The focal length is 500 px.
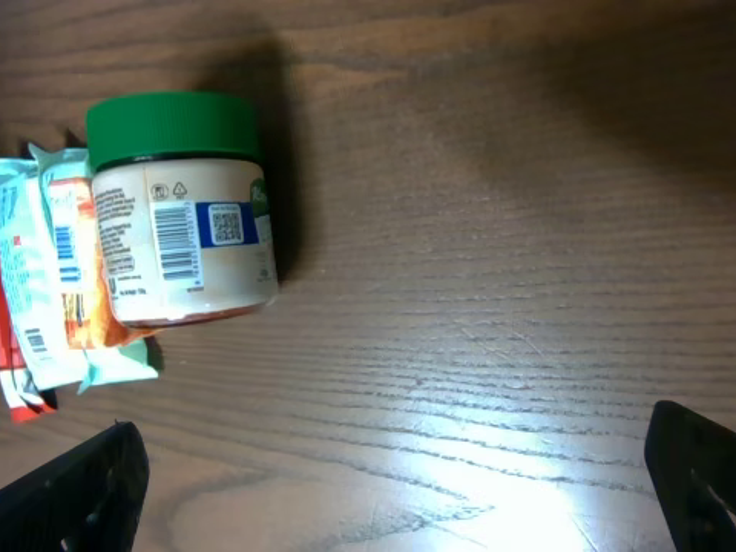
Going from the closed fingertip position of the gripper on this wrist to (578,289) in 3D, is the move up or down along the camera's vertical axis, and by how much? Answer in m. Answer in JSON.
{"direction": "up", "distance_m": 0.030}

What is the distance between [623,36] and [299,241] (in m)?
0.15

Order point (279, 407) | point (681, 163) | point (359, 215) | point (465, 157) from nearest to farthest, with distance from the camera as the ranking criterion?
point (681, 163)
point (465, 157)
point (359, 215)
point (279, 407)

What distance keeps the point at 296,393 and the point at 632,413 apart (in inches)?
5.73

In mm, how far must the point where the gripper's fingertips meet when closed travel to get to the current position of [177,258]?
119

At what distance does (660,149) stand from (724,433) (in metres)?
0.12

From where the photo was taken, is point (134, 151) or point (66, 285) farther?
point (66, 285)

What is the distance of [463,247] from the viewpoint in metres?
0.20

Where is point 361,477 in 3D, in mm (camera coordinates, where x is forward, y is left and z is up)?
(232, 3, -94)

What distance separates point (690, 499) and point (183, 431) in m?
0.25

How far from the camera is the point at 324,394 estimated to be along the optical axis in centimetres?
23.5

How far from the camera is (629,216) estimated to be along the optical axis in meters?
0.18

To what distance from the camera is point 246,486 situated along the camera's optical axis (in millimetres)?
260

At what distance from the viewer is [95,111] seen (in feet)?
0.60

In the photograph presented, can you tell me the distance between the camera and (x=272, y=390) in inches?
9.69

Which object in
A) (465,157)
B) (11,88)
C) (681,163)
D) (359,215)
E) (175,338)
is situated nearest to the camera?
(681,163)

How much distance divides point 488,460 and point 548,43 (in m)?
0.17

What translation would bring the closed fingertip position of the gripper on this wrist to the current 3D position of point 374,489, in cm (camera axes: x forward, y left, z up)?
(13.5, -0.1, -6.4)

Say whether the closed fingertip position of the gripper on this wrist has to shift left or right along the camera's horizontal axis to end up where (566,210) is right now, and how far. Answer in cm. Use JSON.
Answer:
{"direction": "right", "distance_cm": 7.2}

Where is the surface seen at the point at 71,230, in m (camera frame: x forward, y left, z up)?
(0.214, 0.126, 0.019)

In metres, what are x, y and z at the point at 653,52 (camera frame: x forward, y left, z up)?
(0.167, -0.099, 0.077)

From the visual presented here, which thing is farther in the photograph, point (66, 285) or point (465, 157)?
point (66, 285)

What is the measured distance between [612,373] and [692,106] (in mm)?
98

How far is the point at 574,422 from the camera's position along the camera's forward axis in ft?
0.63

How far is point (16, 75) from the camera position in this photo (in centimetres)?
29.2

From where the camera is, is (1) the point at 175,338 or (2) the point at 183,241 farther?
(1) the point at 175,338

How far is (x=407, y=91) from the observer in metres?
0.20
